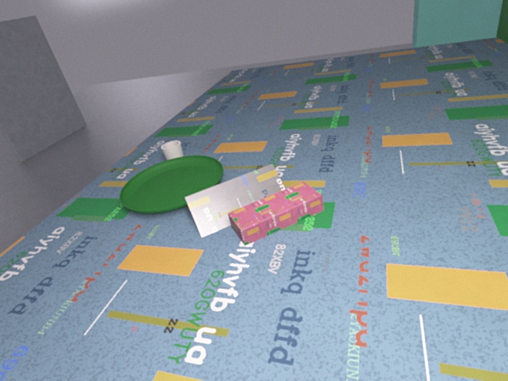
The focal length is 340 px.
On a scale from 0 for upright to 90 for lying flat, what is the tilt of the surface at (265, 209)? 90°
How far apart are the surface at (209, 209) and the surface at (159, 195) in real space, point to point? 0.161 metres
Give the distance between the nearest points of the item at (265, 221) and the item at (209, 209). 0.007 metres
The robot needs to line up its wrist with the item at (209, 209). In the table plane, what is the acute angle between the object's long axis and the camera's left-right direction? 25°
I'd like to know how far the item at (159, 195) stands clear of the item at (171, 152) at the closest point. 0.008 metres
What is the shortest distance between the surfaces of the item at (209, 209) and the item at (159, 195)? 0.034 metres
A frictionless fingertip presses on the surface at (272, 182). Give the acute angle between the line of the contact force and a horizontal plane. 45°
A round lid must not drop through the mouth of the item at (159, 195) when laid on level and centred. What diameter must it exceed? 0.204 metres
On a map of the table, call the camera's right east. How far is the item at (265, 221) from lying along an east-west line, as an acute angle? 25°
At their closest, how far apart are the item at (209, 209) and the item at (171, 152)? 0.245 metres
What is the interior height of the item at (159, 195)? 0.016 metres
